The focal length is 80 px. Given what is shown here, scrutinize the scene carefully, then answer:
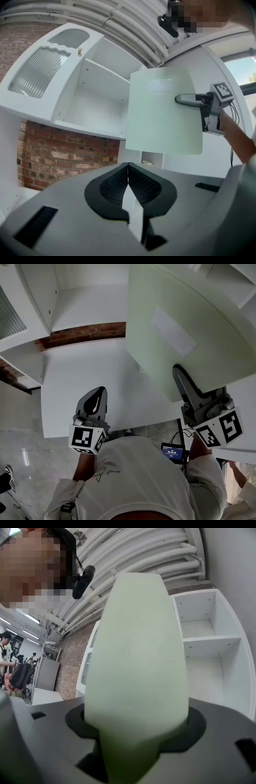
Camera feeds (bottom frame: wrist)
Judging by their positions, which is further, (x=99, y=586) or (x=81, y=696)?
(x=99, y=586)

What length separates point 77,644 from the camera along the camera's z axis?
177.0 cm

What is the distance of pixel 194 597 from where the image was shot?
0.325 m

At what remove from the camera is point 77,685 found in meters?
0.581

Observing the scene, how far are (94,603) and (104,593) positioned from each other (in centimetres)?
44.4

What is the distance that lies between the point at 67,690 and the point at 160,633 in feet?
6.299

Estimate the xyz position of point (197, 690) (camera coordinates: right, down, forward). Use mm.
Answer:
(408, 213, 370)

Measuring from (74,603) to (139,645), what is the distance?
249.2 centimetres

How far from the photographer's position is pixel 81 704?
0.217 ft

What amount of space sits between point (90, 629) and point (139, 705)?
1871mm

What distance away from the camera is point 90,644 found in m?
0.670

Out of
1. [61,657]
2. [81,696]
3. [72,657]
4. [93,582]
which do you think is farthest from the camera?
[61,657]

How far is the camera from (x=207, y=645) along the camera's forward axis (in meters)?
0.261

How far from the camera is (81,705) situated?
65 mm

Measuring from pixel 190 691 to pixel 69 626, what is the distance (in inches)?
111.43

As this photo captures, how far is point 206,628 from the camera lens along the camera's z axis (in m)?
0.423

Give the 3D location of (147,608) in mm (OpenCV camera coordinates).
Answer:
(16, -40, 61)

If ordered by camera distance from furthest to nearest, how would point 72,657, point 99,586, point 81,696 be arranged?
point 72,657
point 99,586
point 81,696

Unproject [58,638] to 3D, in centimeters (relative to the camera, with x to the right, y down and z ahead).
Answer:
(-309.0, -75.2, 296.1)

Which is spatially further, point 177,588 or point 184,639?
point 177,588

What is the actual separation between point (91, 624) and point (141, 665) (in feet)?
6.360

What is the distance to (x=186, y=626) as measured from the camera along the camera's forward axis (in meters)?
0.514

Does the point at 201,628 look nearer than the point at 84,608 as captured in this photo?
Yes
